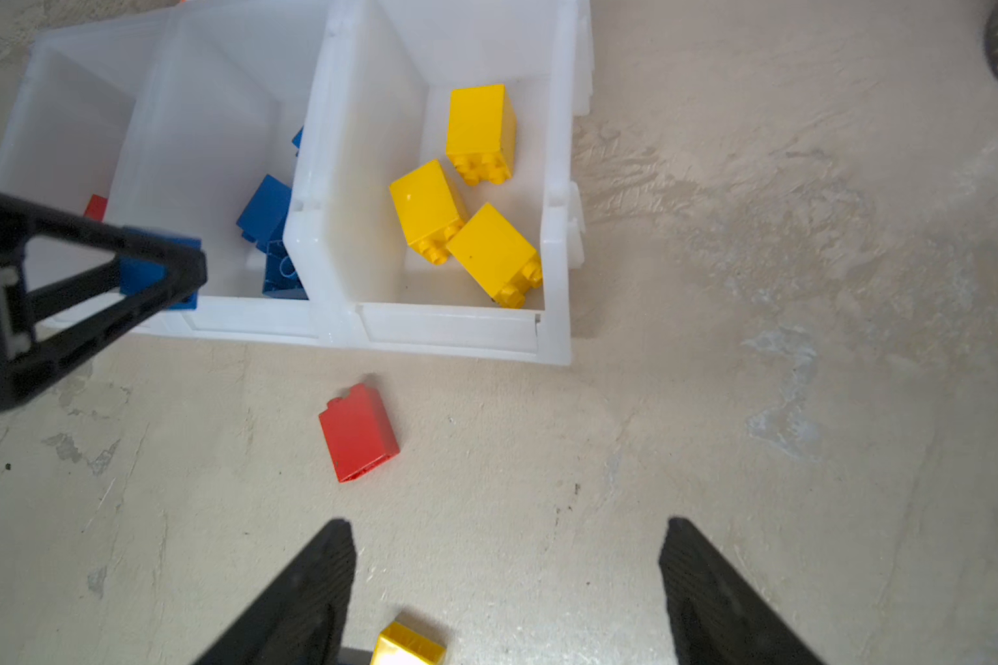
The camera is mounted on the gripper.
Input: If this photo were rotated 90 degrees clockwise, would the blue lego located at column 261, row 222 be above or below the yellow brick located at column 483, row 116?
Output: above
Input: Treating the picture as a map oriented with south at the top, which is further south: the yellow brick located at column 483, row 116 or the blue lego located at column 261, row 222?
Output: the yellow brick
Input: Treating the image as a 2D array with row 0 at the bottom, is the blue lego located at column 261, row 222 in a higher-numbered row than the yellow brick located at column 483, row 116?
Output: no
Input: Which way should the blue lego located at column 261, row 222 slide to get farther from the centre of the photo, left or right?
Output: left
